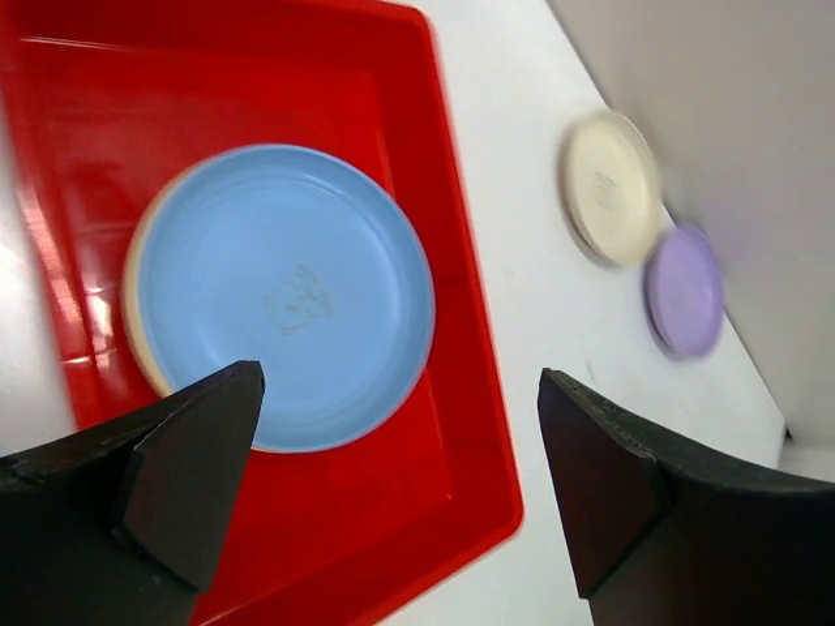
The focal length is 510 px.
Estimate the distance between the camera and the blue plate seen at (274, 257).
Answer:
I'd estimate 336 mm.
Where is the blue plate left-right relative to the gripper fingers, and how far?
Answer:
I'd say 89 mm to the left.
